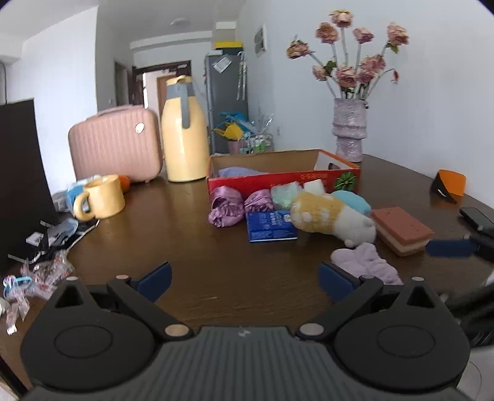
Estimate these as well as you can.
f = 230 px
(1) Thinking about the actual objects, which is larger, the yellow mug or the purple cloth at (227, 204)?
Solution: the yellow mug
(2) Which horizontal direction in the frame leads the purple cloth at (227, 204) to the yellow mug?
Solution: left
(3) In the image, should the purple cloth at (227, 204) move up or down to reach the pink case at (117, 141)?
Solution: up
